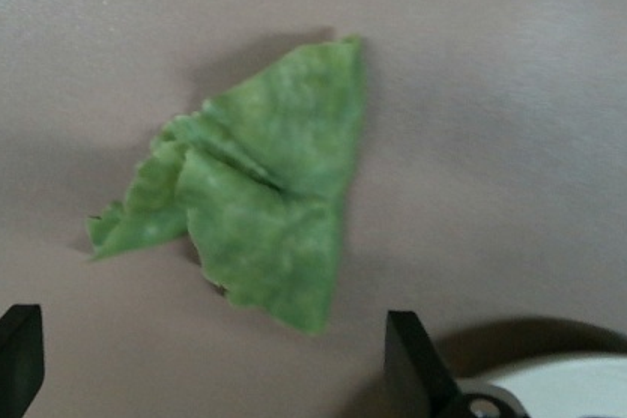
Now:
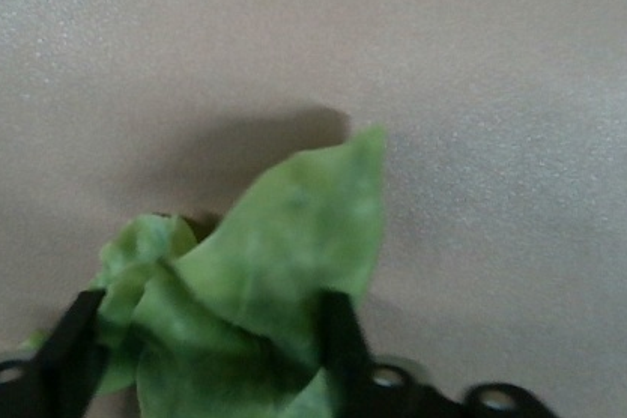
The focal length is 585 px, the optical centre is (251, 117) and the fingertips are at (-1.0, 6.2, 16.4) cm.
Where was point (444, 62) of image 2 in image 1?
out of view
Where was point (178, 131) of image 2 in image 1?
[200, 56]
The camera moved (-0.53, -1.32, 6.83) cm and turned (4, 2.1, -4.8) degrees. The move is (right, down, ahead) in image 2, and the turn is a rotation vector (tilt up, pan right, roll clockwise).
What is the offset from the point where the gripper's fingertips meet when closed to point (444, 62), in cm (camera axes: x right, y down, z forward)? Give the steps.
In image 1: out of view, so can't triangulate
Depth ≈ 15.9 cm
Right of the camera = (x − centre x) × depth ÷ focal length = (444 − 251) × 15.9 ÷ 585 = 5.2 cm
Down from the camera = (y − centre y) × depth ÷ focal length = (62 − 117) × 15.9 ÷ 585 = -1.5 cm
Offset = (right, down, depth) − fingertips = (5.2, -1.5, 15.9) − (-1.0, 6.2, 16.4) = (6.2, -7.7, -0.5) cm
Would the fingertips close on that exact spot? no
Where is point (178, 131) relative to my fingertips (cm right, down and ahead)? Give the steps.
In image 1: (200, 56)
Lens distortion: small
Corrected for the turn = (200, 56) rotated by (-4, -2.1, 4.8) degrees = (182, 92)
Disparity in y = 92 − 131 = -39 px
Pixels from centre = 92 − 117 = -25 px
Depth = (focal length × move down − pixels from centre × move ahead) ÷ disparity = (585 × (-1.32) − (-25) × 6.83) ÷ (-39) = (-772.2 − (-170.75)) ÷ (-39) = -601.45 ÷ (-39) = 15.4 cm
Right of the camera = (x − centre x) × depth ÷ focal length = (178 − 251) × 15.4 ÷ 585 = -1.9 cm
Down from the camera = (y − centre y) × depth ÷ focal length = (131 − 117) × 15.4 ÷ 585 = 0.4 cm
Offset = (right, down, depth) − fingertips = (-1.9, 0.4, 15.4) − (-1.0, 6.2, 16.4) = (-0.9, -5.8, -1.0) cm
Would the fingertips close on that exact spot? no
